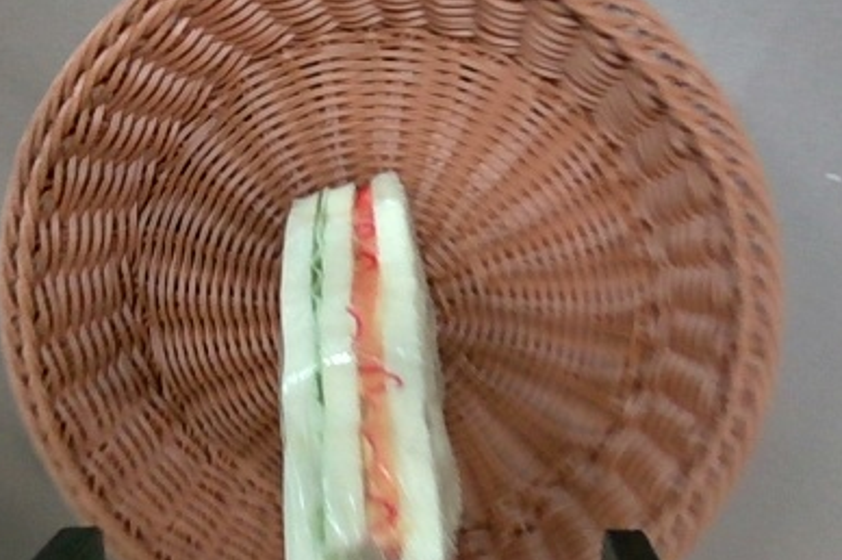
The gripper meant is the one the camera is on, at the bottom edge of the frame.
- gap fingertips the sandwich: 0.12 m
- end effector tip to the basket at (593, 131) distance: 0.22 m
